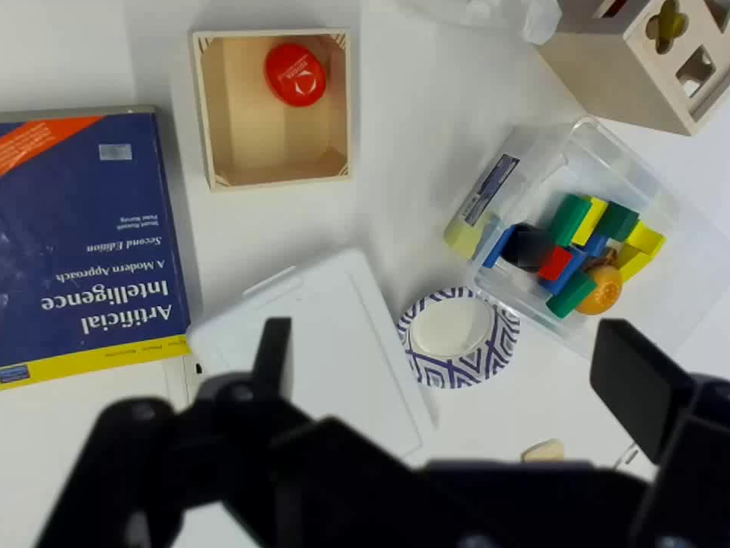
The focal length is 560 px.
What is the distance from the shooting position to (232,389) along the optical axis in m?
0.11

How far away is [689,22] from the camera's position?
0.51 m

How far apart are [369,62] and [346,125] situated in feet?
0.26

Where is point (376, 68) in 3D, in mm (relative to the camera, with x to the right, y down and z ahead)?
(11, -203, 553)

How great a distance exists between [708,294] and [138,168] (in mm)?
789

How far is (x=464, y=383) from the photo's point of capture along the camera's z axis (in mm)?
702

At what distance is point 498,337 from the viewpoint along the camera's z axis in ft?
2.27

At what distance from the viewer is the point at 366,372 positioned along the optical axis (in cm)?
64.9

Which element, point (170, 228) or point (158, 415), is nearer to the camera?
point (158, 415)

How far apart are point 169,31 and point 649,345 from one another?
473 millimetres

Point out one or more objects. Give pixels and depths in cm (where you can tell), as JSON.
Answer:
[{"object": "red block", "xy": [555, 263], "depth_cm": 69.2}, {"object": "smooth white lid", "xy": [332, 343], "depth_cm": 61.6}, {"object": "Artificial Intelligence textbook", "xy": [55, 251], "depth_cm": 47.7}, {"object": "clear plastic box", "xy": [690, 259]}, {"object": "wooden shape-sorting cube", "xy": [644, 84], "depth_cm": 52.3}, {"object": "blue-patterned bowl", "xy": [450, 328], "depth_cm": 70.8}]

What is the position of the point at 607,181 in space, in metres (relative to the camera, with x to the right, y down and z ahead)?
(0.290, -0.111, 0.687)

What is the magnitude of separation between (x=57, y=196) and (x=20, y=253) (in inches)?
2.38

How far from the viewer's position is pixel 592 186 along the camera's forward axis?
0.70 m

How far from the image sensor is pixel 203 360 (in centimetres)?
56.1

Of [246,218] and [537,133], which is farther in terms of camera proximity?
[537,133]

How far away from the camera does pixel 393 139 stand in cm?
59.0

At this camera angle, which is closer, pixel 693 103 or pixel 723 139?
pixel 693 103
